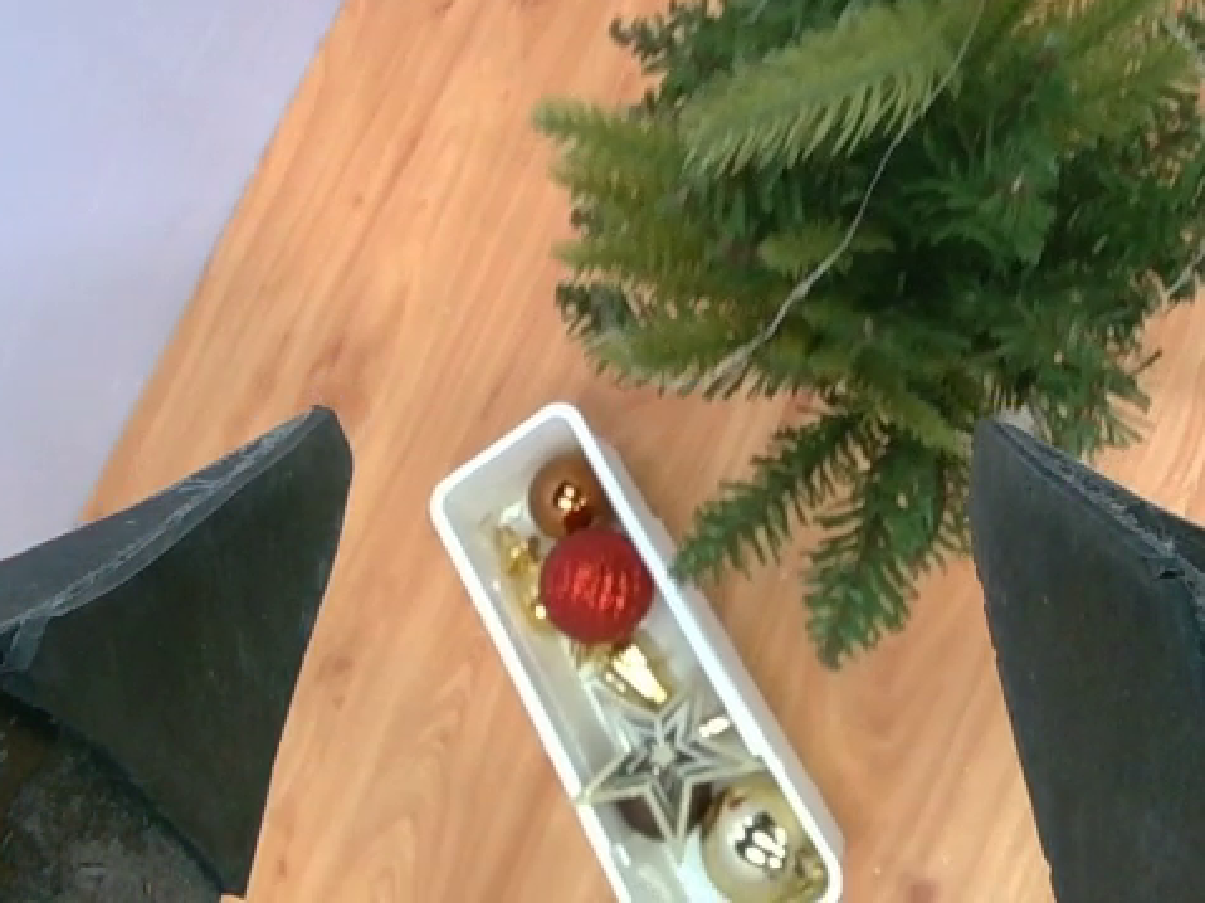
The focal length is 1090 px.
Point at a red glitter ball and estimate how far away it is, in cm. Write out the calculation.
Location: (592, 582)
Opposite edges: (539, 586), (652, 586)
Apparent size = 652 - 539 = 113 px
Physical size ≈ 5.6 cm
Depth = focal length · physical size / apparent size = 1090 · 5.6 / 113 = 54.0 cm
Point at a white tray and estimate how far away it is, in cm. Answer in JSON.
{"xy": [584, 745], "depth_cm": 54.5}
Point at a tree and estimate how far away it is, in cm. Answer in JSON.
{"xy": [919, 184], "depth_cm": 24.4}
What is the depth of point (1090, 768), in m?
0.106
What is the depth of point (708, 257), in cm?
23.7
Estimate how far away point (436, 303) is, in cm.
69.5
